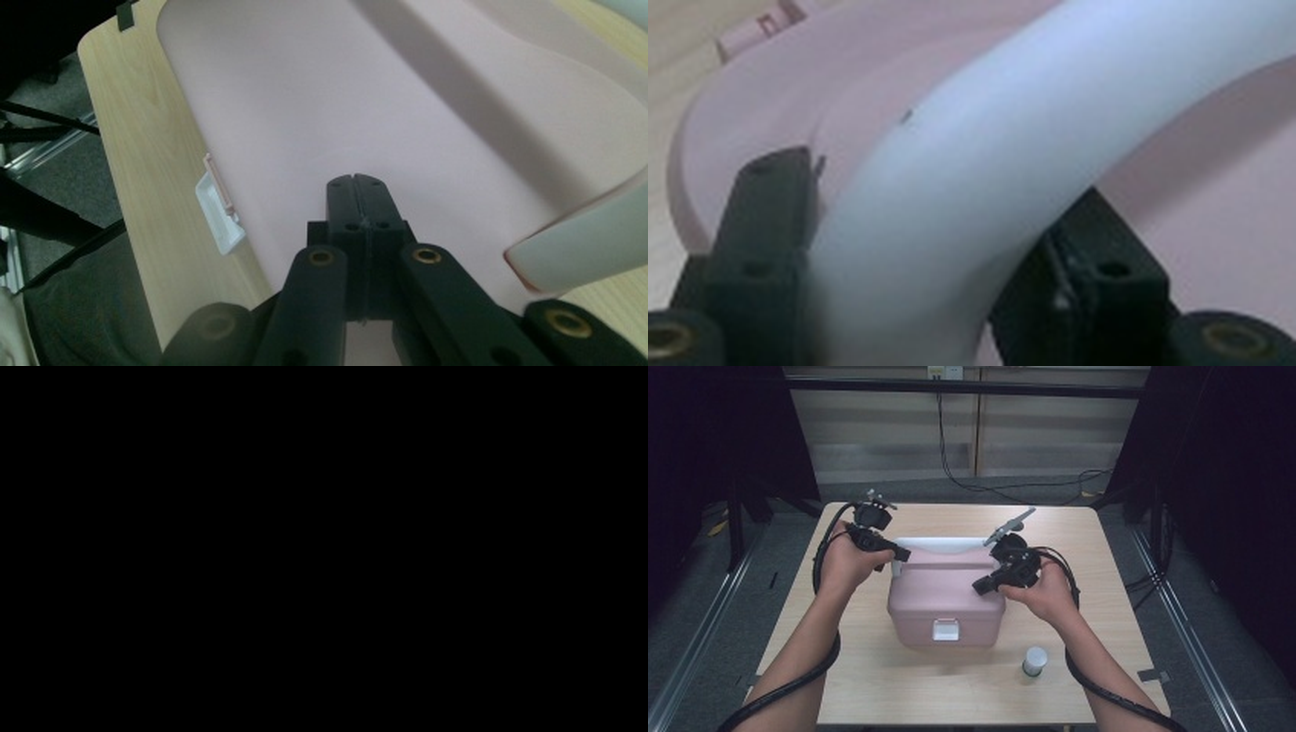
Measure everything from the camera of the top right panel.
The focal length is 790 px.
The image puts the white handle at (1076, 92) at a depth of 9.1 centimeters.
The z-distance from the camera to pixel (1008, 269) is 9.3 centimeters.
In this image, the depth of pixel (917, 269) is roughly 8.7 centimeters.
The distance between the camera and pixel (1030, 237) comes out to 9.1 centimeters.
The camera sees pixel (1123, 342) at a depth of 8.0 centimeters.
Looking through the camera, pixel (1044, 189) is about 9.0 centimeters away.
